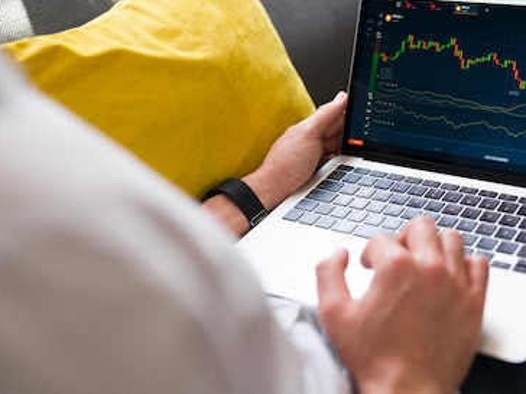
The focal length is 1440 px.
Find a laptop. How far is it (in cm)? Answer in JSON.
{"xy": [474, 136], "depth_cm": 141.1}
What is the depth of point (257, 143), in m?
1.438
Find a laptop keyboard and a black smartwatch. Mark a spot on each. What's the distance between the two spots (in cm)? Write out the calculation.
Laptop keyboard: pixel (448, 208), depth ~ 134.5 cm
Black smartwatch: pixel (240, 199), depth ~ 137.5 cm
Difference across the image ~ 19.8 cm
Depth difference = 137.5 - 134.5 = 3.0 cm
Distance = sqrt(difference across the image**2 + depth difference**2) = sqrt(19.8**2 + 3.0**2) = 20.0 cm
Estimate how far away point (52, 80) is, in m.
1.286
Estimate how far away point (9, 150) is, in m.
0.919
